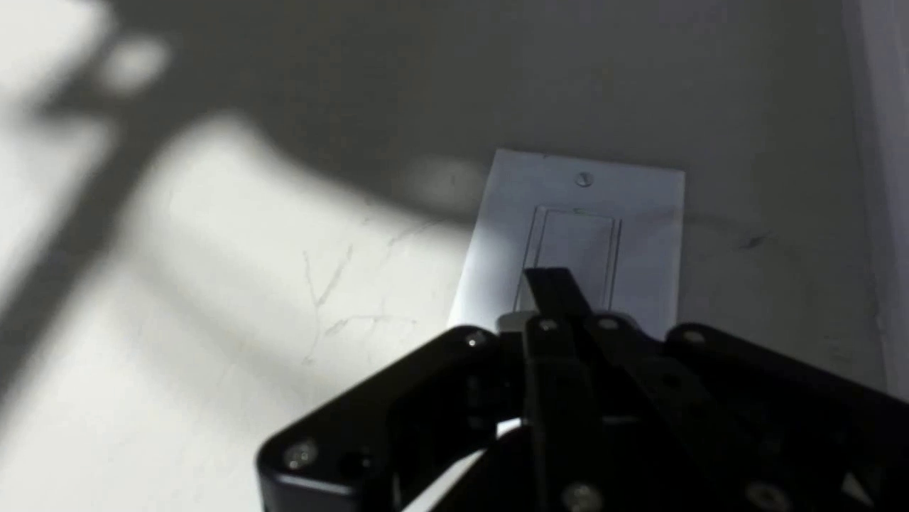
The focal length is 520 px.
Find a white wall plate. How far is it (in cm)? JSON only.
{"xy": [649, 248], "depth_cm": 20.2}
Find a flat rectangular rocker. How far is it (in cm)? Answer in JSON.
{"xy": [577, 239], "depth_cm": 20.7}
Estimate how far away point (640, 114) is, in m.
0.24
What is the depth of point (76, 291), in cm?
22.8
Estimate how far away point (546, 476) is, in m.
0.07
